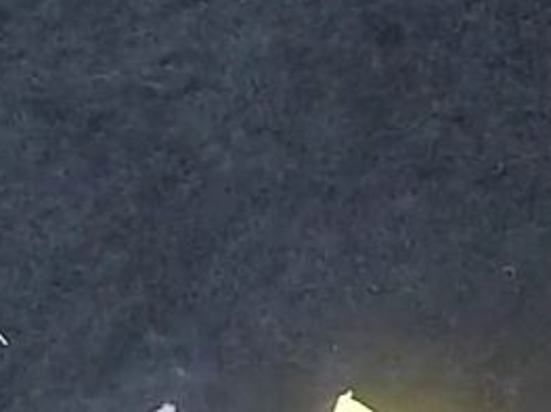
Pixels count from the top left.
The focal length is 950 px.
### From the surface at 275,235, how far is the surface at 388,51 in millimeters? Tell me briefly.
The distance from the surface at 275,235 to the surface at 388,51 is 44 mm.

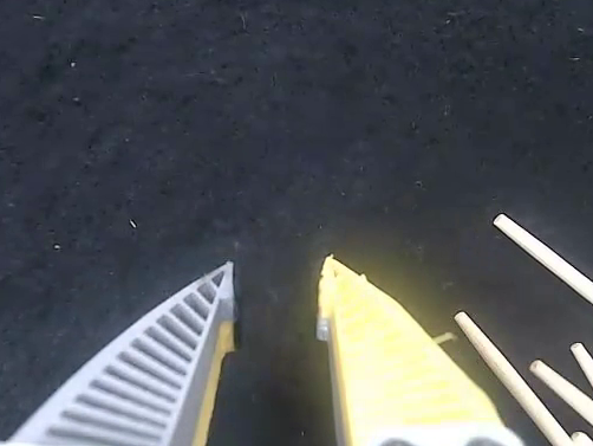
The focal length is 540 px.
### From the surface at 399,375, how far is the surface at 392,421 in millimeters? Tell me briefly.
The distance from the surface at 399,375 to the surface at 392,421 is 12 mm.

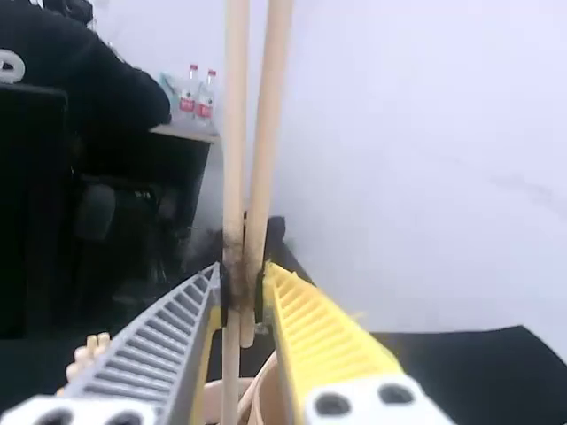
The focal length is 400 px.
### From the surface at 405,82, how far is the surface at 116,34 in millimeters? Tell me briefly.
The distance from the surface at 405,82 to the surface at 116,34 is 1404 mm.

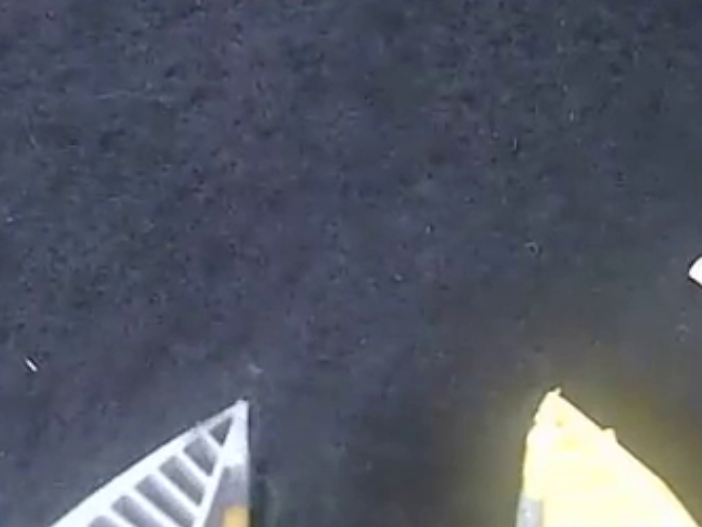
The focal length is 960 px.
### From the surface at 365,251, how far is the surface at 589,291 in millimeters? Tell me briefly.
The distance from the surface at 365,251 to the surface at 589,291 is 42 mm.

